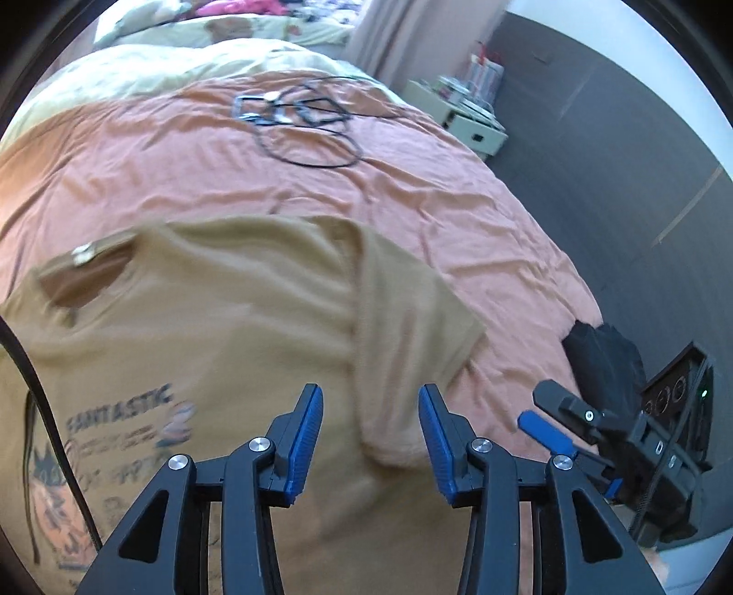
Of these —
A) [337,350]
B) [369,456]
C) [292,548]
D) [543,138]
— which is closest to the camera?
[292,548]

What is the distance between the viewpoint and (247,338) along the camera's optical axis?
197 mm

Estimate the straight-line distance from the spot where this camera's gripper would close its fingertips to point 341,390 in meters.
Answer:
0.073

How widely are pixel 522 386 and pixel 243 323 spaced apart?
0.879ft

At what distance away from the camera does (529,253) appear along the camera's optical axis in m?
0.394

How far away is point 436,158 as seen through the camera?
0.460 m

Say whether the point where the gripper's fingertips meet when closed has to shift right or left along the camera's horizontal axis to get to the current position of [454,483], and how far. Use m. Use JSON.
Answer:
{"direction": "right", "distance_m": 0.024}

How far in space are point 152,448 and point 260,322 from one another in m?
0.128

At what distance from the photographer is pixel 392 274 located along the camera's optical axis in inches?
10.66

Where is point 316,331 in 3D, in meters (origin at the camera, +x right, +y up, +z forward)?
(-0.040, -0.012, 0.217)

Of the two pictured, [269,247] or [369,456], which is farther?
[269,247]

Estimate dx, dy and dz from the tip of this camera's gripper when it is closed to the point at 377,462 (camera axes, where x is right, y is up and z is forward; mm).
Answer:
(7, -67, 49)

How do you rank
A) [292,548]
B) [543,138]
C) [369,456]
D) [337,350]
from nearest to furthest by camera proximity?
[292,548] < [369,456] < [337,350] < [543,138]

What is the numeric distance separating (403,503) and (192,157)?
17.79 inches

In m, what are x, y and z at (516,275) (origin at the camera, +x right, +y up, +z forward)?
(0.204, 0.057, 0.350)

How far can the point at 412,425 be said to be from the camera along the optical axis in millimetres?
198

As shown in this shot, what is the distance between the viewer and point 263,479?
2.57 inches

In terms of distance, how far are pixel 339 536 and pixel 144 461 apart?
14.1 cm

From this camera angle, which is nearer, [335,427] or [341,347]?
[335,427]

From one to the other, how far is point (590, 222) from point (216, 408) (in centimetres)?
138.0

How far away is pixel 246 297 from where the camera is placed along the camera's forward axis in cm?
21.5

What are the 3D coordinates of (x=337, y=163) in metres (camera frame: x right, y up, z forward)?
(-0.043, 0.215, 0.357)

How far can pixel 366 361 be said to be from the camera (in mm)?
213

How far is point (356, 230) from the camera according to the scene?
276 millimetres

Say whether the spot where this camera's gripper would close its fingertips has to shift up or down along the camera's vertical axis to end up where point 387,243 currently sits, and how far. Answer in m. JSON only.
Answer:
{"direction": "up", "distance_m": 0.109}

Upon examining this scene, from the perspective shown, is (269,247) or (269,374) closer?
(269,374)

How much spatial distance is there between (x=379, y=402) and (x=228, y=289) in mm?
150
